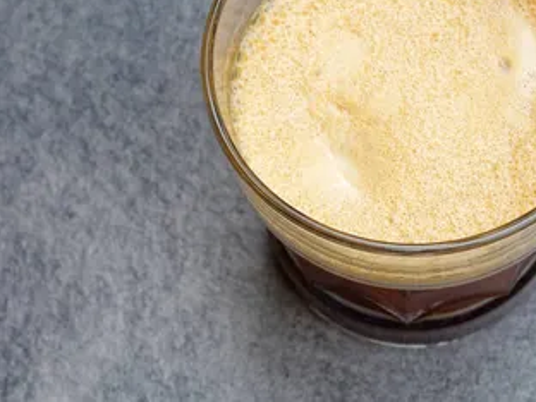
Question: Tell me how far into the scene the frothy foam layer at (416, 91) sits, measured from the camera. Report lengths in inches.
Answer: Looks like 16.9 in.

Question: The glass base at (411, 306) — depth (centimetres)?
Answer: I'd estimate 44.7 cm.

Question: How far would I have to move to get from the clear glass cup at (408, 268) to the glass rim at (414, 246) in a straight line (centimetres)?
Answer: That's roughly 1.3 cm.

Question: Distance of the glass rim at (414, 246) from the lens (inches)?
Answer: 15.5 in from the camera.

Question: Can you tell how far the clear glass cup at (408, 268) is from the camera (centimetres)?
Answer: That's 40.7 cm.

